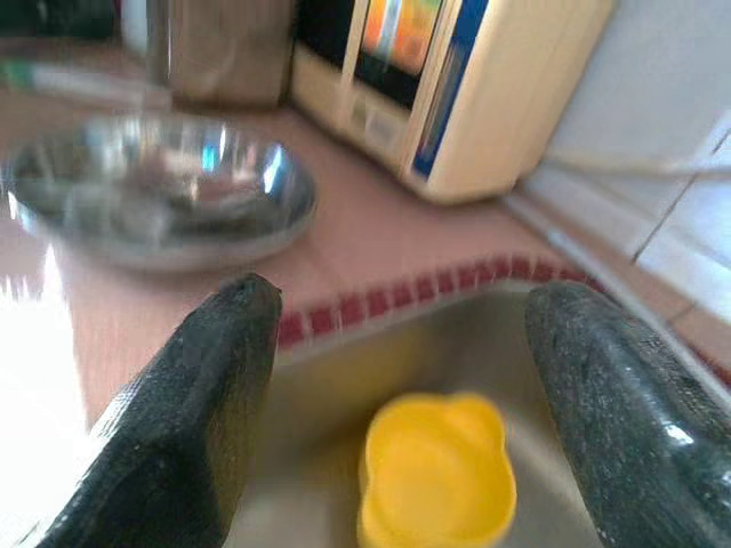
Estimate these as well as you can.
Can you tell how much farther the camera is from the surface at <524, 161> than from the surface at <191, 352>? Roughly is fine.
Answer:
Around 32 centimetres
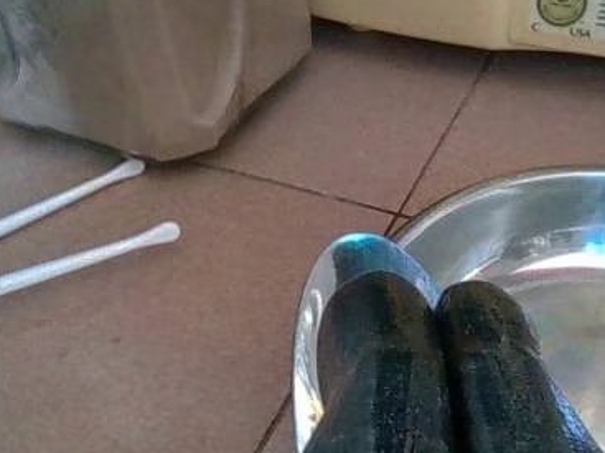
Can you tell how much farther the camera is from the surface at <157, 55> than from the surface at <371, 308>? Roughly is fine.
Answer:
Around 16 centimetres
